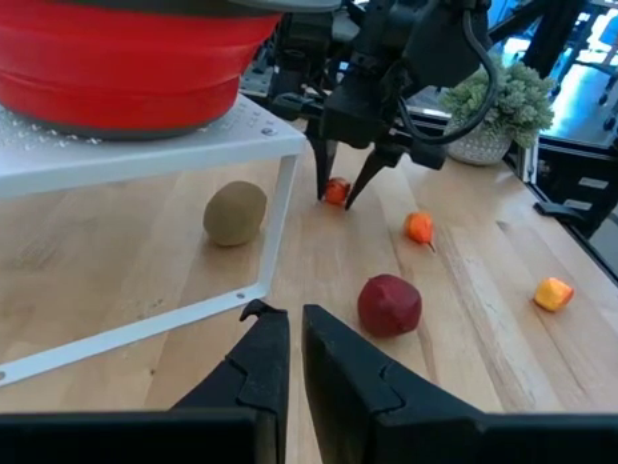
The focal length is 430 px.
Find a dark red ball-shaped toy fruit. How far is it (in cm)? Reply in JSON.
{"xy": [389, 299], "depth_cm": 31.0}
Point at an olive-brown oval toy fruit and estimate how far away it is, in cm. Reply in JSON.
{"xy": [236, 208], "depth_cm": 37.2}
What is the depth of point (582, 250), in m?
0.485
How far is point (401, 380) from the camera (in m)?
0.067
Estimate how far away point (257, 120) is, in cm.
27.5
